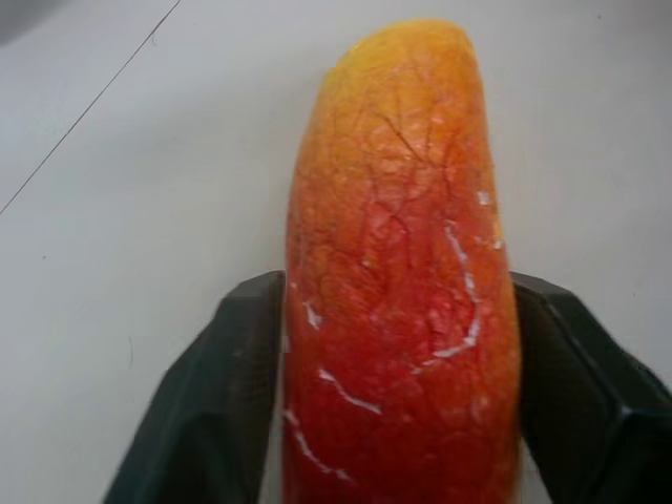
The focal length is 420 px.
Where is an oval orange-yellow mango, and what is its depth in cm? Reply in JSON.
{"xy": [402, 364], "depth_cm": 6.3}
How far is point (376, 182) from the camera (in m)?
0.072
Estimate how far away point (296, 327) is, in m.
0.072
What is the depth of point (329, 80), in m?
0.087
